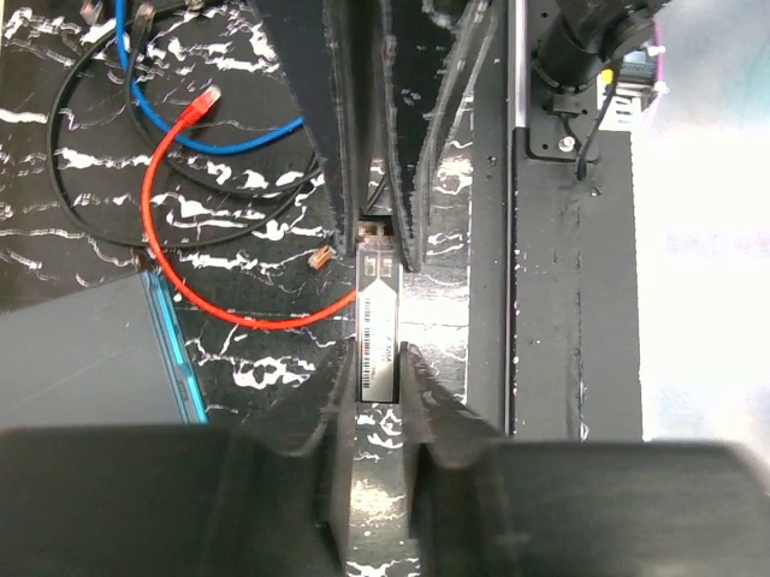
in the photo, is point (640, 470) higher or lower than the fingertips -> Lower.
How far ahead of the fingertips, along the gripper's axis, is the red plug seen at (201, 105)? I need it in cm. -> Approximately 31.5cm.
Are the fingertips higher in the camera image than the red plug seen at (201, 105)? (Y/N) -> N.
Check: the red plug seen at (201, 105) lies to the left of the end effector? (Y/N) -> Y.
